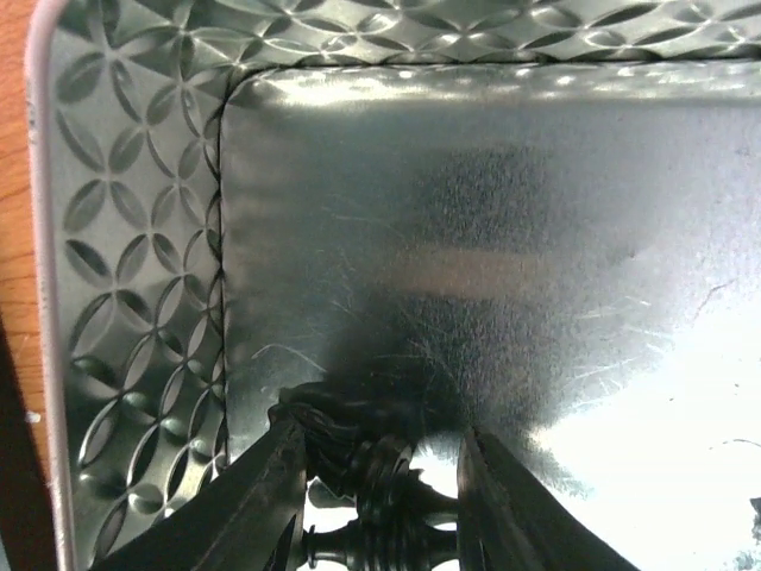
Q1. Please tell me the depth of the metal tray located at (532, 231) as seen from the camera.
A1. 9.1 cm

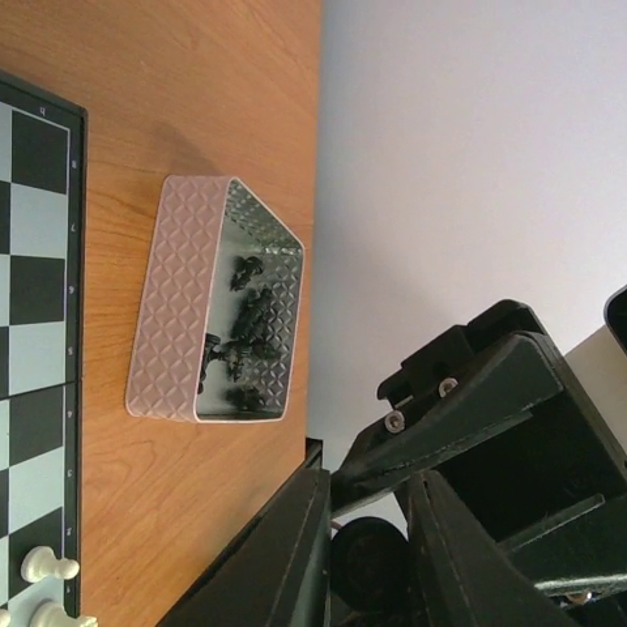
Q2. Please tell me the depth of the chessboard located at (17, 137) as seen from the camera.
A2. 22.3 cm

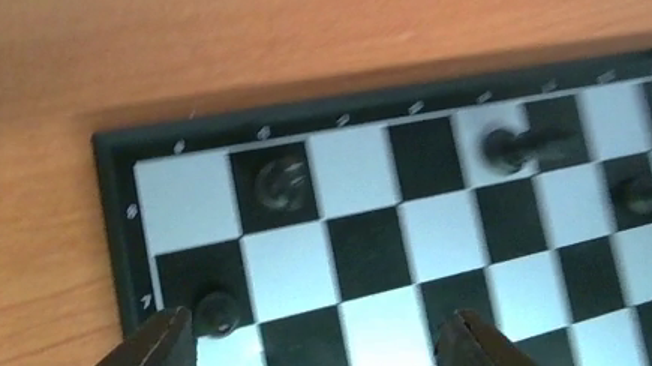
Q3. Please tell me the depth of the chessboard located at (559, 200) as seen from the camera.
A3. 24.8 cm

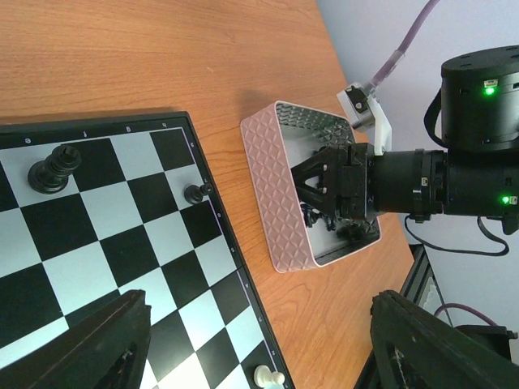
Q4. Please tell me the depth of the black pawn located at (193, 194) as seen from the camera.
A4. 24.6 cm

